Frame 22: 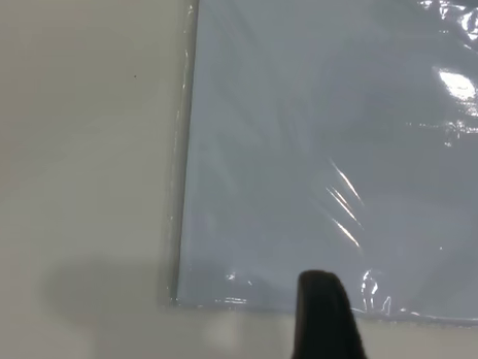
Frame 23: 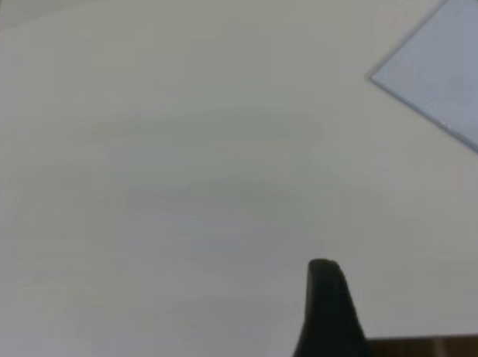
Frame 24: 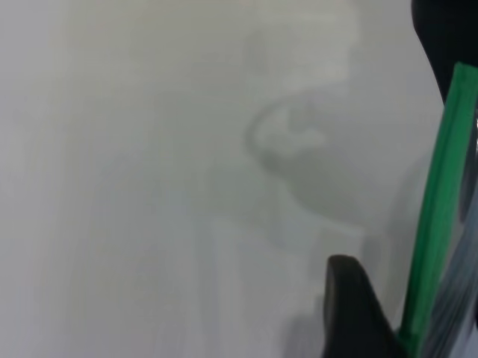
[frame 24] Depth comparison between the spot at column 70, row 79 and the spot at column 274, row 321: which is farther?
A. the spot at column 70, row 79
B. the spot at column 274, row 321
A.
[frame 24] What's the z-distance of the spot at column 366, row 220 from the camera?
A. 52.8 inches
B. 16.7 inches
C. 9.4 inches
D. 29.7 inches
C.
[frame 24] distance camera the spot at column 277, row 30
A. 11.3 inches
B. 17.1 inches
A.
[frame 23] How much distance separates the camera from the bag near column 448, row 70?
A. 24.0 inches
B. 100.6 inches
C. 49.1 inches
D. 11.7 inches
A.
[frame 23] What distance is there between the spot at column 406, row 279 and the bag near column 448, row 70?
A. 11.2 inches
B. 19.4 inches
A.
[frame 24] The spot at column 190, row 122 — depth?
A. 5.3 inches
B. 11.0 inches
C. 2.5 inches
B.
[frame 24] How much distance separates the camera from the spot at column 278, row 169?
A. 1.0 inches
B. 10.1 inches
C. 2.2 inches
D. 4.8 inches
B.
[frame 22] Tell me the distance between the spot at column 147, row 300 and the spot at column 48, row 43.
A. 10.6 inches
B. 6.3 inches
B.
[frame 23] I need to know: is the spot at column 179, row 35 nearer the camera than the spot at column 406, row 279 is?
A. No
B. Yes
A.
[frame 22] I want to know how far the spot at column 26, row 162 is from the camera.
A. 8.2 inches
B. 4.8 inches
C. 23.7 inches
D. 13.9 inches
D.
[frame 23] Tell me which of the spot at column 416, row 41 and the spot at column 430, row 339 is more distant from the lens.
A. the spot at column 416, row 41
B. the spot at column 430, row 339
A.
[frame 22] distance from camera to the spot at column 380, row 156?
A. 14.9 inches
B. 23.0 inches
A.
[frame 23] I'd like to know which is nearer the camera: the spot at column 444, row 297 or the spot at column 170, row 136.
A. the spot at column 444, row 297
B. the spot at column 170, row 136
A.
